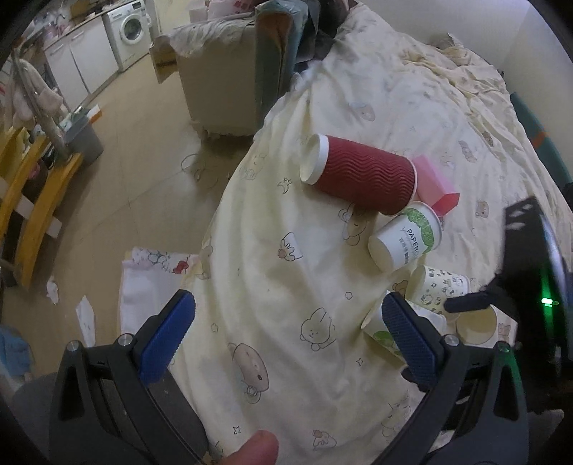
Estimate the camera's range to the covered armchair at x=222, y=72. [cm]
55 cm.
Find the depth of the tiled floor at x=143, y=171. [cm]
87 cm.
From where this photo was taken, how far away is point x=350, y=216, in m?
0.27 m.
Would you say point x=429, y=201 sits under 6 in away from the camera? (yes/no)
No.
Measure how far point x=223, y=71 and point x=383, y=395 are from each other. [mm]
845 mm.
